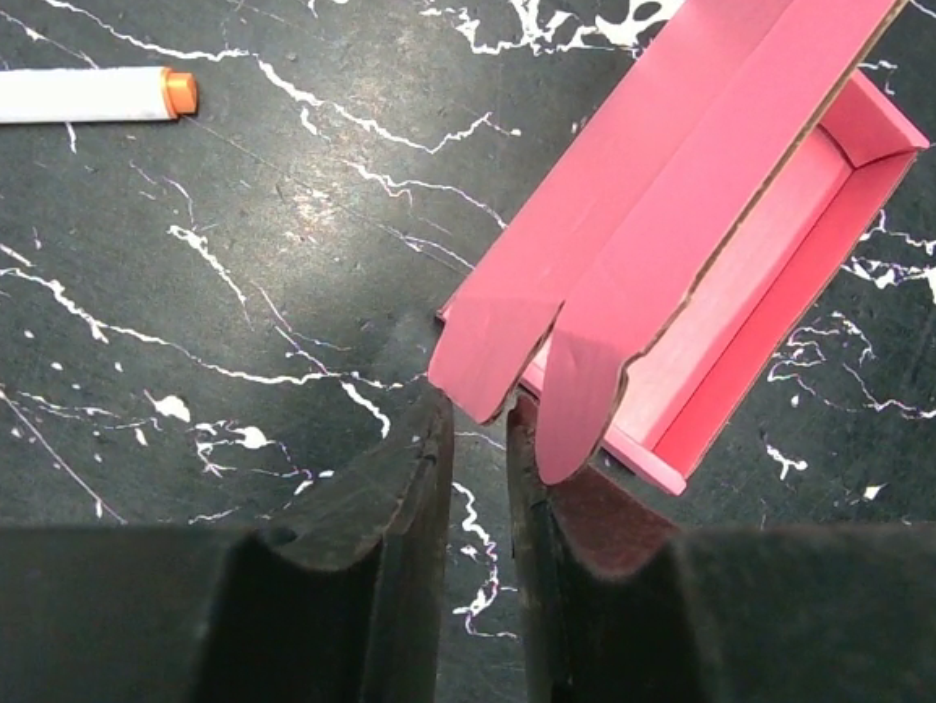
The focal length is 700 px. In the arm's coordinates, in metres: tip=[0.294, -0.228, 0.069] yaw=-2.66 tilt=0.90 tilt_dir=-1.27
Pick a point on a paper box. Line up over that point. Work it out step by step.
Paper box: at (641, 286)
Going straight down, the gripper lands at: (440, 384)
Error right in the image ≈ 0.013 m
Error up in the image ≈ 0.023 m
Image right, in the arm's axes = (cos(yaw), sin(yaw)) = (cos(-2.66), sin(-2.66)) = (-0.886, -0.463)
Image up, in the arm's axes = (-sin(yaw), cos(yaw)) = (0.463, -0.886)
Move = error right × image right + error up × image up = 0.013 × (-0.886, -0.463) + 0.023 × (0.463, -0.886) = (-0.001, -0.026) m
New position = tip + move = (0.294, -0.228) + (-0.001, -0.026) = (0.293, -0.254) m
Length of the move = √((-0.001)² + (-0.026)²) = 0.026 m
Lined up to begin with (within 0.02 m)? 0.026 ≥ 0.02, so no
